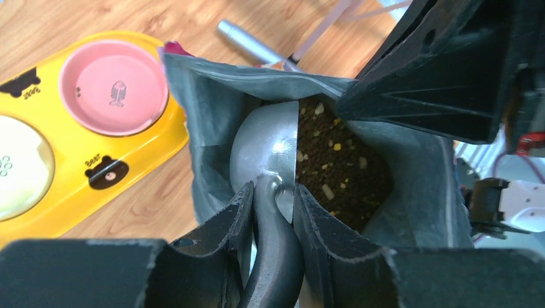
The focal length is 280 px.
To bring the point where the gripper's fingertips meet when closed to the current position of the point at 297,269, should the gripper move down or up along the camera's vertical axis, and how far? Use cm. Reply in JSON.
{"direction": "down", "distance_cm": 2.0}

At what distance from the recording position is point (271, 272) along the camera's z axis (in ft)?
0.283

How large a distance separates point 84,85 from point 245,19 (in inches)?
10.62

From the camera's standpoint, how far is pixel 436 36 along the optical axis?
0.089 m

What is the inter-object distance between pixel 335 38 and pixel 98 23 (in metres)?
0.395

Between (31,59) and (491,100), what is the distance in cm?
52.6

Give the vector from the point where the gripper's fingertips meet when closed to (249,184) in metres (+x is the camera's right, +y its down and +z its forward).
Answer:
(-0.013, -0.003, -0.010)

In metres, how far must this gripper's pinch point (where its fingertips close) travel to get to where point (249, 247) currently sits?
0.046

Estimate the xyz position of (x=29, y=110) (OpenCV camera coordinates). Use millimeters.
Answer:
(-310, -58, 344)

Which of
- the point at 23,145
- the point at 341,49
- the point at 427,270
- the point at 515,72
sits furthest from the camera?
the point at 341,49

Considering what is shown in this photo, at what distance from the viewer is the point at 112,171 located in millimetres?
368

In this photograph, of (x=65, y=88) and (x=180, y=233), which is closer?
(x=65, y=88)

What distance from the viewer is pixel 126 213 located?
0.400 m

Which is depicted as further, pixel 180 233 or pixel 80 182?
pixel 180 233

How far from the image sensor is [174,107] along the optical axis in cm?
39.0

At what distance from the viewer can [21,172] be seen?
1.140 feet

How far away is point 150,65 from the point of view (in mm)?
390

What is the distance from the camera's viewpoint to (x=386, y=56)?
124mm

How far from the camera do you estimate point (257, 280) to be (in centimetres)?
8.5

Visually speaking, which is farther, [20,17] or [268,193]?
[20,17]

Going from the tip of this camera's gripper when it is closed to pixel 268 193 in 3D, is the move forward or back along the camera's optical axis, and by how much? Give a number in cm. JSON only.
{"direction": "back", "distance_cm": 1.9}

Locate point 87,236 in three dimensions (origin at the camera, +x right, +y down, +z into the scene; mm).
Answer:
(-266, 112, 385)

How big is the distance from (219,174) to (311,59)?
0.391m

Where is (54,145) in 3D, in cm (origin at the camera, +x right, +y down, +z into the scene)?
(-28.2, -1.4, 34.7)

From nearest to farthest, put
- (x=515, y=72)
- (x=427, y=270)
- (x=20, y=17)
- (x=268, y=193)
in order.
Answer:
(x=427, y=270), (x=515, y=72), (x=268, y=193), (x=20, y=17)

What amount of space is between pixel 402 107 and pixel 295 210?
0.247 ft

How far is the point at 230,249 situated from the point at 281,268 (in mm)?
24
